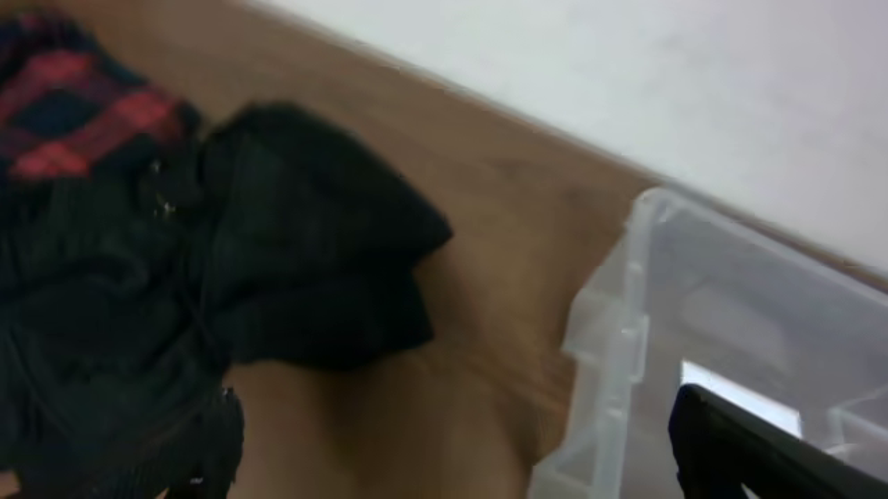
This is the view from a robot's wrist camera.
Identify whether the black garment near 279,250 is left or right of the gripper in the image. Left.
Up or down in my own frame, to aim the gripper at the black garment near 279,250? Down.
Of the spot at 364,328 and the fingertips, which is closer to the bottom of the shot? The fingertips.
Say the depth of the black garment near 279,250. ~306 millimeters.
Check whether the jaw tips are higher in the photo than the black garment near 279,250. No.
